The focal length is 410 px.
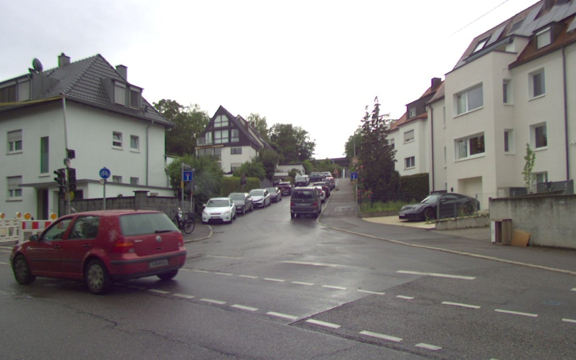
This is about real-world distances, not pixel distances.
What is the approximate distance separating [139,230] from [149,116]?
25.1m

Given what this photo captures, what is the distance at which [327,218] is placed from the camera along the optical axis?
27369mm

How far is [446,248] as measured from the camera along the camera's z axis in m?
12.2

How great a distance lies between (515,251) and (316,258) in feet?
18.0

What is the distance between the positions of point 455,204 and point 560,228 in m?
6.31

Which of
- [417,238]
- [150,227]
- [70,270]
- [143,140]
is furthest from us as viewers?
[143,140]

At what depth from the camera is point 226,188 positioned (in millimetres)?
34142

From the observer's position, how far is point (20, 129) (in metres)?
26.4

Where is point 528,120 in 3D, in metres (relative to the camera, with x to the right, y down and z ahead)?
(14.15, -3.37, 24.68)

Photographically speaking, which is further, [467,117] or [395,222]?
[467,117]

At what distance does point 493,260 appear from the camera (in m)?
9.80

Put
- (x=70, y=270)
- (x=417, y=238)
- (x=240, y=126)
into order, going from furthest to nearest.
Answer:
1. (x=240, y=126)
2. (x=417, y=238)
3. (x=70, y=270)

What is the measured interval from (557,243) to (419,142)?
33506 millimetres

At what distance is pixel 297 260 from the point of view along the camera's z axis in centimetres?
1088

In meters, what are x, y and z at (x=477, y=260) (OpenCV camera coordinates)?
(4.45, 1.85, 9.70)

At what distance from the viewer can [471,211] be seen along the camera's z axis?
859 inches

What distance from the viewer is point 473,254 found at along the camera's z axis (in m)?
10.6

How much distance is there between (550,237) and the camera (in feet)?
39.4

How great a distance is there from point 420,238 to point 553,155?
12747 millimetres

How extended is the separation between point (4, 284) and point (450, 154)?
2706 cm

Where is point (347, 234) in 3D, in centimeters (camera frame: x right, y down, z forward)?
(259, 232, 1785)

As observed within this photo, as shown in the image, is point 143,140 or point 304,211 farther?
point 143,140

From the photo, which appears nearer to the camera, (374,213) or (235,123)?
(374,213)
